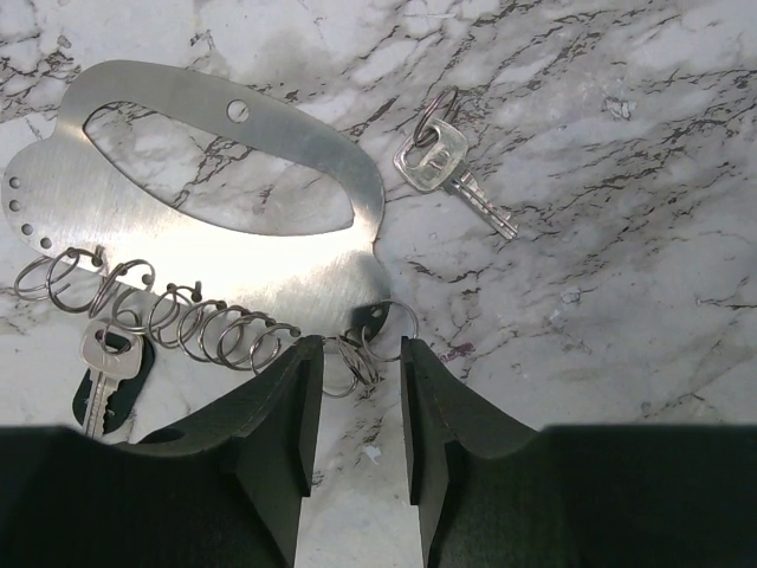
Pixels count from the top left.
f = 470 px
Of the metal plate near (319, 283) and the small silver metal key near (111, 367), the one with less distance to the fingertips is the metal plate.
